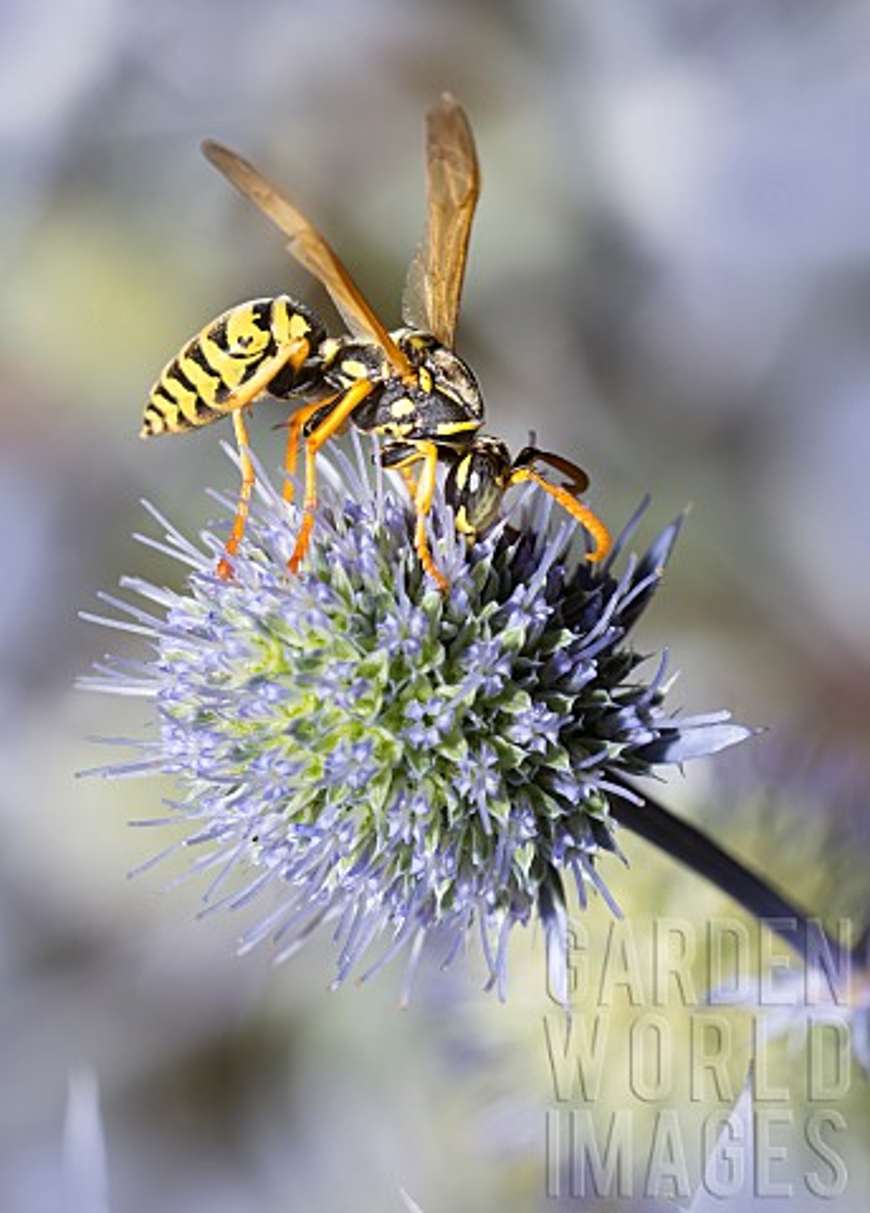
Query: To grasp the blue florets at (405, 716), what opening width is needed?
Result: 2.5 centimetres
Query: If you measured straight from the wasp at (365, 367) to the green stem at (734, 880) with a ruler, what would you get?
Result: 2.5 centimetres
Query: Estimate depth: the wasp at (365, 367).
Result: 8.7 centimetres
